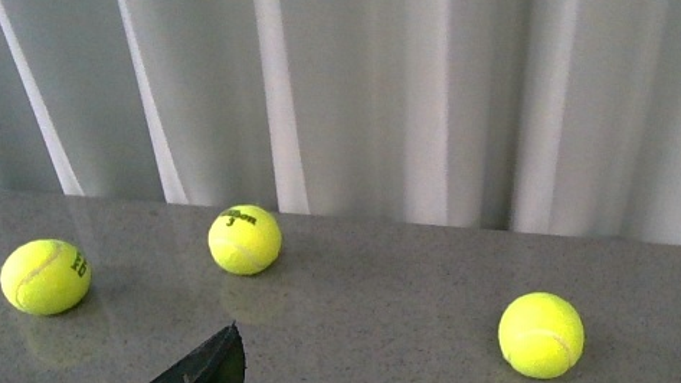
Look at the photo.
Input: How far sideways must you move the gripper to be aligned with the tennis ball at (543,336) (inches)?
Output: 3.2 inches right
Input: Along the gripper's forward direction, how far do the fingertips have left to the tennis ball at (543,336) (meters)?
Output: 0.261 meters
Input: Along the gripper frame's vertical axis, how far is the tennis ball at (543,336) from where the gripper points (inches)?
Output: 9.1 inches down
